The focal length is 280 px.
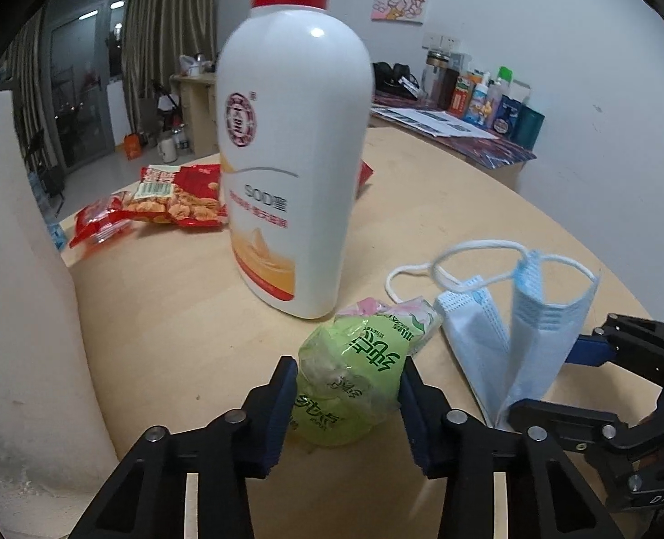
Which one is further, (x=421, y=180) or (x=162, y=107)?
(x=162, y=107)

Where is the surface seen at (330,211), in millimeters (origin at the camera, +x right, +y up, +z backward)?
(-1, 22, -103)

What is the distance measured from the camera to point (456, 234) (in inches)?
9.14

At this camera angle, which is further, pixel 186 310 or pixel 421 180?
pixel 421 180

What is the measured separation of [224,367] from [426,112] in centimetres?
80.0

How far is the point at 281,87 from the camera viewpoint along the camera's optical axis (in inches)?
2.80

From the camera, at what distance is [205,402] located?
0.111m

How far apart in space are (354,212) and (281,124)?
0.160m

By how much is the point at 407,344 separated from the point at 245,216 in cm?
8.6

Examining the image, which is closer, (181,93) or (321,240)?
(321,240)

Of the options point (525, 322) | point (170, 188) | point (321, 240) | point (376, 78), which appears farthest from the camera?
point (376, 78)

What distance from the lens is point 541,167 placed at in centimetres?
71.1

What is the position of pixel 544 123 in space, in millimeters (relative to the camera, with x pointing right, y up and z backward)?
(691, 508, -634)

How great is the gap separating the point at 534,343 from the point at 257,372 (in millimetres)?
120

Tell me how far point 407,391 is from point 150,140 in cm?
324.8

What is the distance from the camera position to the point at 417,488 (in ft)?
0.295

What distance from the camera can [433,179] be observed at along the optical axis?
1.029 ft

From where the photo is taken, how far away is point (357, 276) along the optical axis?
0.590ft

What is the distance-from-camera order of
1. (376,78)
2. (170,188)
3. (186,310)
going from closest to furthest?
(186,310) < (170,188) < (376,78)

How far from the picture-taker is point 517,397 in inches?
3.50

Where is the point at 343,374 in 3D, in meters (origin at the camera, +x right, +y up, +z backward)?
(0.004, -0.035, -0.088)

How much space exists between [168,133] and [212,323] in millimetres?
2611

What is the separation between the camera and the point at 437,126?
1.803 feet
